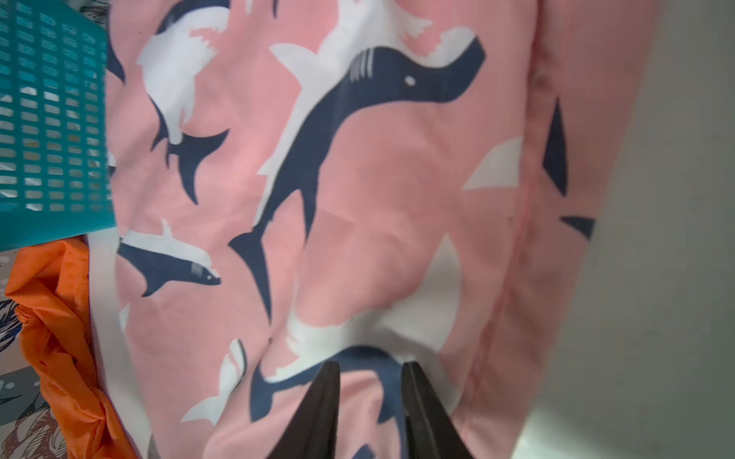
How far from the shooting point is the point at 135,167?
0.617 ft

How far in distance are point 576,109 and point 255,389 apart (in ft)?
0.557

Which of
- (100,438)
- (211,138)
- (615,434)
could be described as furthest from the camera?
(100,438)

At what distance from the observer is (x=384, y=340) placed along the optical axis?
0.315ft

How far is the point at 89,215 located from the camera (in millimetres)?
267

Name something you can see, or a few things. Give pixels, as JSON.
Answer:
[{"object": "teal basket", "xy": [48, 119]}, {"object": "orange shorts", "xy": [52, 318]}]

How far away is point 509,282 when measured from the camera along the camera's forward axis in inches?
3.51

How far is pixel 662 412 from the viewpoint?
0.238 feet

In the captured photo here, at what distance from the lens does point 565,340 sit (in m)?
0.083

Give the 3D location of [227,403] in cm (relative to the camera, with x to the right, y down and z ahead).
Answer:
(-8.0, 9.3, 14.6)

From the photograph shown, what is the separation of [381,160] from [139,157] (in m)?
0.194

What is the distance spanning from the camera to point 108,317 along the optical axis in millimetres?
381

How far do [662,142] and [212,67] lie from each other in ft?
0.640

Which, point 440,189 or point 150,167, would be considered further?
point 150,167

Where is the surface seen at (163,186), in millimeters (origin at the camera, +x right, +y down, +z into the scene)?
(-135, -25, 169)

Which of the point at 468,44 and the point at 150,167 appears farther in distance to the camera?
the point at 150,167

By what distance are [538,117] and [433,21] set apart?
1.82 inches

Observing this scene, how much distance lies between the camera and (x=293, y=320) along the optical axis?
11.1cm
